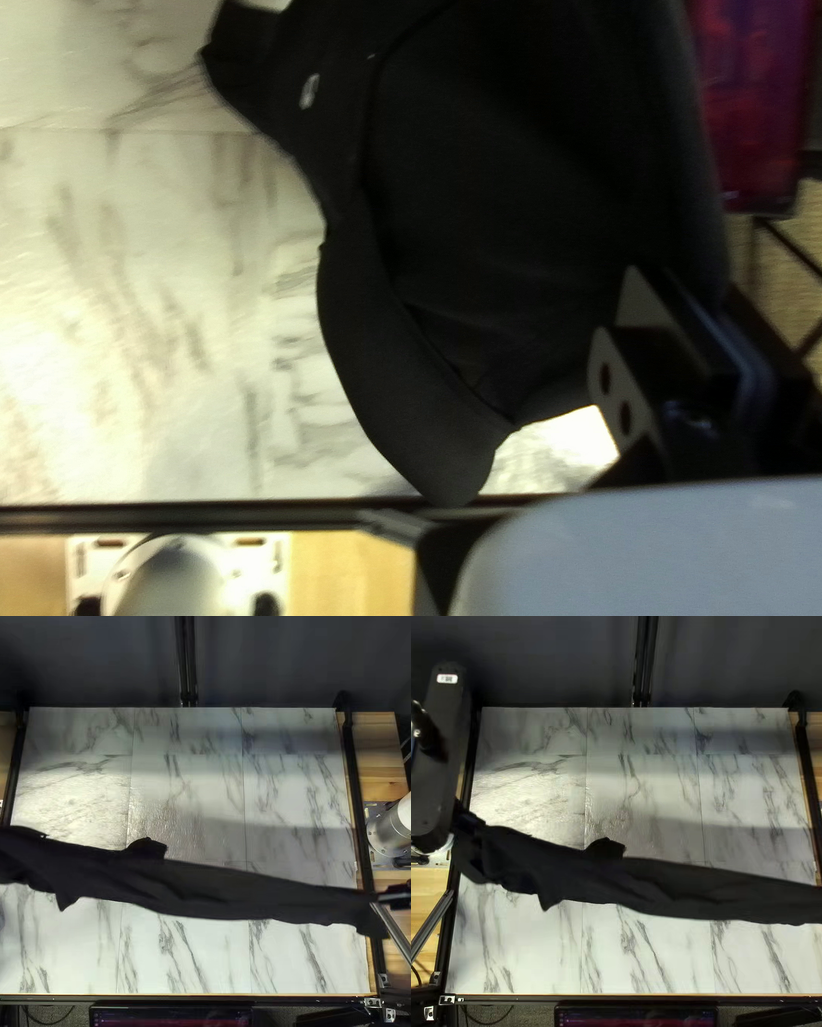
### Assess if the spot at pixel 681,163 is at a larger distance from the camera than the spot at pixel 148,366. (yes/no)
No.

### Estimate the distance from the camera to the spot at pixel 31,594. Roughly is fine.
Close to 63 cm.

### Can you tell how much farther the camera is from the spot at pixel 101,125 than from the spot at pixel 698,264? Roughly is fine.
Roughly 46 cm farther from the camera.

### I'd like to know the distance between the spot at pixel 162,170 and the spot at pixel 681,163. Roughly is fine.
Around 53 cm, point to point.

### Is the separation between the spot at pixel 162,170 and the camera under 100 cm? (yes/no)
Yes.

